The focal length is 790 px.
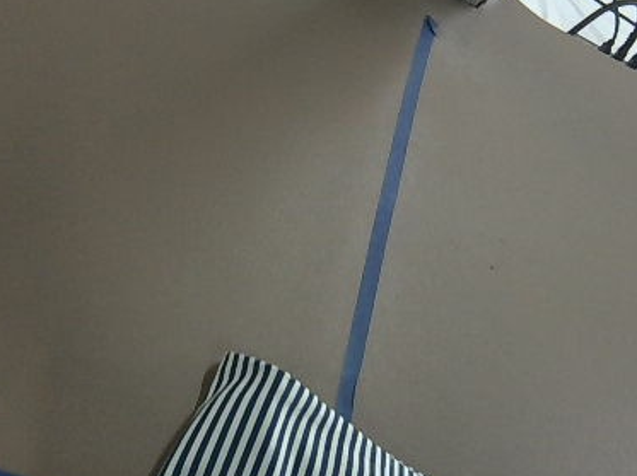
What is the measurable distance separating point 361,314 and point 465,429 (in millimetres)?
80

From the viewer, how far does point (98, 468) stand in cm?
33.8

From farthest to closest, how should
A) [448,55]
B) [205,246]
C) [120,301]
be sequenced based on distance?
1. [448,55]
2. [205,246]
3. [120,301]

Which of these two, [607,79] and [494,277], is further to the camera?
[607,79]

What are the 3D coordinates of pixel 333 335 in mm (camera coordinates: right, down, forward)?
(8, 49, 403)

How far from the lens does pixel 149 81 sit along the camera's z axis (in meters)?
0.421

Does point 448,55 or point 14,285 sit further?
point 448,55

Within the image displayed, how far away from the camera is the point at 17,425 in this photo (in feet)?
1.095

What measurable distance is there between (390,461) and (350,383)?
0.138 ft

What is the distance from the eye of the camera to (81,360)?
353mm

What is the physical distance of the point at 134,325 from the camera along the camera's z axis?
14.45 inches

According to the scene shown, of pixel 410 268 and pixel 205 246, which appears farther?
pixel 410 268

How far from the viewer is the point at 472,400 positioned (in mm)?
419

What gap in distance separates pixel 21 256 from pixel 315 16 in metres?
0.228

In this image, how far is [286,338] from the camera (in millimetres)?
392

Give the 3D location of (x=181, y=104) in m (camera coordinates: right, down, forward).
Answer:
(-0.072, -0.070, 0.422)

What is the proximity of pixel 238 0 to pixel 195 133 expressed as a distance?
9.7 centimetres

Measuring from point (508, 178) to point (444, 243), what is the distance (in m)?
0.072

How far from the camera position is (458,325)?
435 millimetres

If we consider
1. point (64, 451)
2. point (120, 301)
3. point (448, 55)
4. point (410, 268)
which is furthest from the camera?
point (448, 55)

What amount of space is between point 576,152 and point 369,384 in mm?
234

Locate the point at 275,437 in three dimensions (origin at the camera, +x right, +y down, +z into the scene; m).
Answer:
(-0.019, 0.091, 0.364)

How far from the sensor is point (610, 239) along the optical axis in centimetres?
50.5
